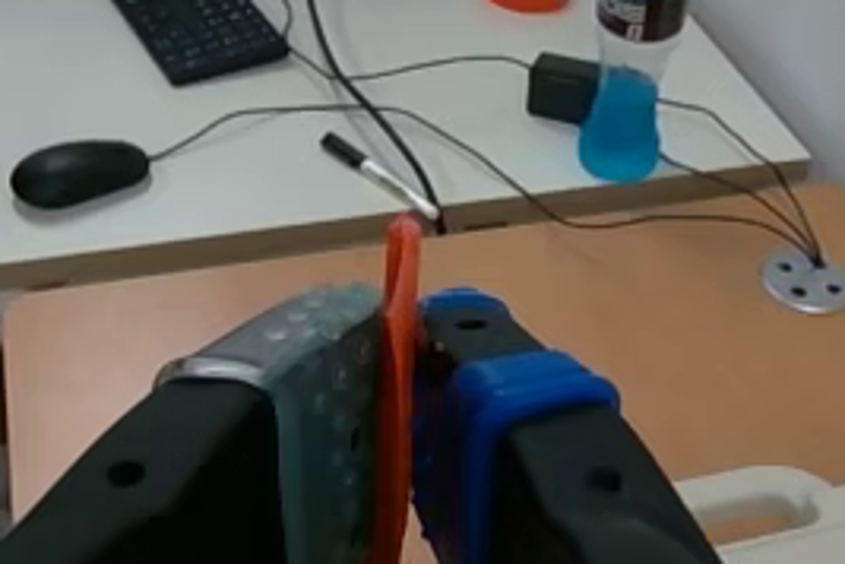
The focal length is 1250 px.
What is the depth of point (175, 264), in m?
0.935
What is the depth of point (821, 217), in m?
1.032
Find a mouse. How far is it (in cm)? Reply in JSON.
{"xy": [77, 172], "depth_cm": 94.5}
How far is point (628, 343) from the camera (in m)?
0.901
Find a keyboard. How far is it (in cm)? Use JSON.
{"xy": [204, 30], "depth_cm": 113.0}
